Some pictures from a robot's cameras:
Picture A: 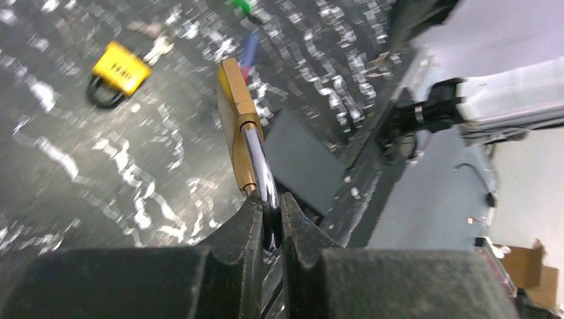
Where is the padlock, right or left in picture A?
left
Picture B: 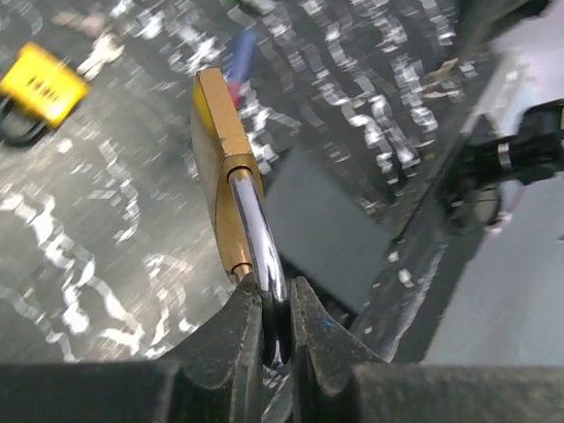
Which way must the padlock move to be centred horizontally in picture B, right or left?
right
